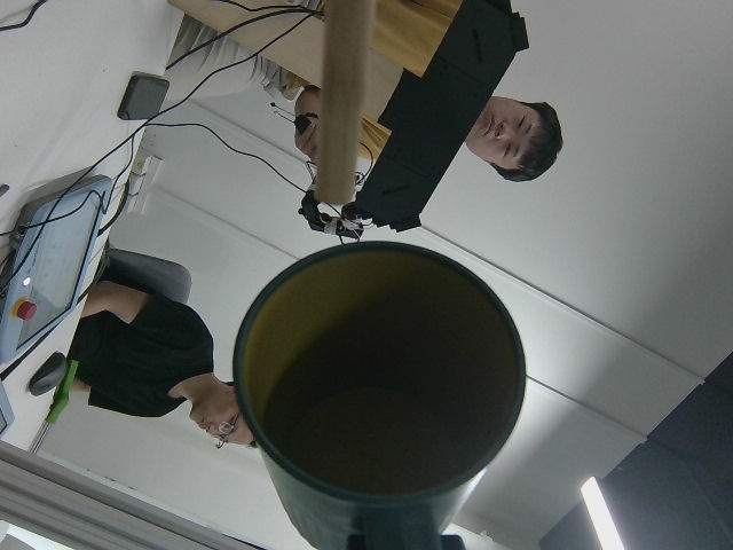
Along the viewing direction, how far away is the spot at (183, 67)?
It's roughly 114 centimetres from the lens.
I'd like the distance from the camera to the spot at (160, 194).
Roughly 246 centimetres from the viewpoint.
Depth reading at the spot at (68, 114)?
It's 74 centimetres away.
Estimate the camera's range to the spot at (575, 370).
Roughly 273 centimetres from the viewpoint.
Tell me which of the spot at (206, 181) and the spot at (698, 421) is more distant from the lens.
The spot at (698, 421), by depth.
